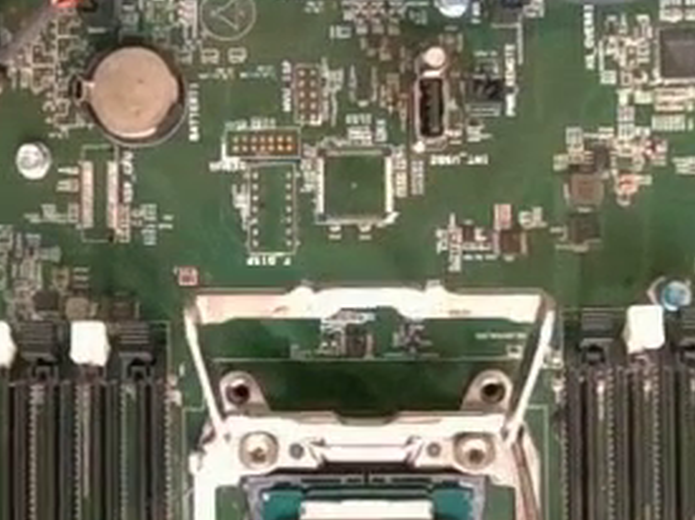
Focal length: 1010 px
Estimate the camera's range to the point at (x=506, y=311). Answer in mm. 222 mm
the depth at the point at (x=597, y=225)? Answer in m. 0.222 m
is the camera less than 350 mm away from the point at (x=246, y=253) yep
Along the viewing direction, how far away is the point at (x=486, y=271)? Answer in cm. 22.3 cm
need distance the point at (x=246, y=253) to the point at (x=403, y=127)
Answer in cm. 4.5 cm
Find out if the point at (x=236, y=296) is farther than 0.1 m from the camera yep
